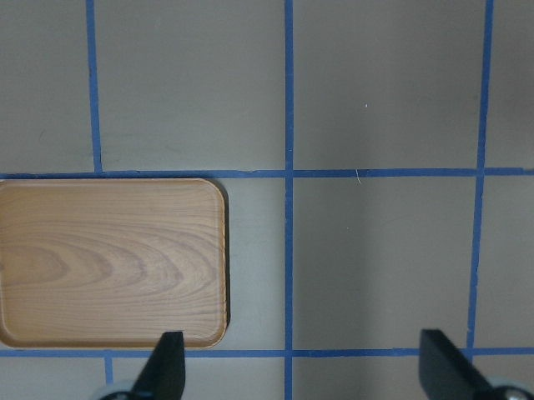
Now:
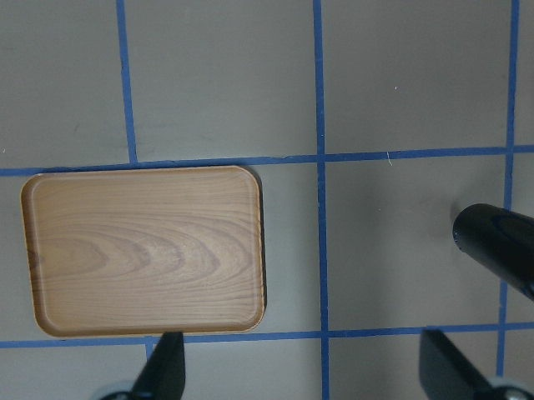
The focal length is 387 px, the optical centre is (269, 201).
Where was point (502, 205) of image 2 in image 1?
[472, 227]
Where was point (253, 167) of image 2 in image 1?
[219, 180]
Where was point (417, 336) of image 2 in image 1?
[383, 358]
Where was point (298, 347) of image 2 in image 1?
[261, 366]
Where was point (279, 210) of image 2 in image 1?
[245, 225]
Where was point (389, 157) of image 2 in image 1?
[358, 175]
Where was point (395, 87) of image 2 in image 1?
[366, 105]
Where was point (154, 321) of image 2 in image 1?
[114, 334]
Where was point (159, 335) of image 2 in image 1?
[119, 349]
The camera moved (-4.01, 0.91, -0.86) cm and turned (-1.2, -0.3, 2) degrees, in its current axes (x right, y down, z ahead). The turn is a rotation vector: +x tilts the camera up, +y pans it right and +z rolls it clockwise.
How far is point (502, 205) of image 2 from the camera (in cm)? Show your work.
Match in image 1: (472, 227)
Lens distortion: small
Corrected for the turn = (472, 227) rotated by (1.2, 0.3, -2) degrees = (475, 212)
Parallax in x = 475 − 502 = -27 px
Pixels from centre = 475 − 269 = 206 px
Depth = (focal length × move right − pixels from centre × move ahead) / parallax = (387 × (-4.01) − 206 × (-0.86)) / (-27) = (-1551.87 − (-177.16)) / (-27) = -1374.71 / (-27) = 50.9 cm
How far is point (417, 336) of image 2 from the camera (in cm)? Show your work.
Match in image 1: (383, 358)
Lens distortion: small
Corrected for the turn = (383, 358) rotated by (1.2, 0.3, -2) degrees = (390, 345)
Parallax in x = 390 − 417 = -27 px
Pixels from centre = 390 − 269 = 121 px
Depth = (focal length × move right − pixels from centre × move ahead) / parallax = (387 × (-4.01) − 121 × (-0.86)) / (-27) = (-1551.87 − (-104.06)) / (-27) = -1447.81 / (-27) = 53.6 cm
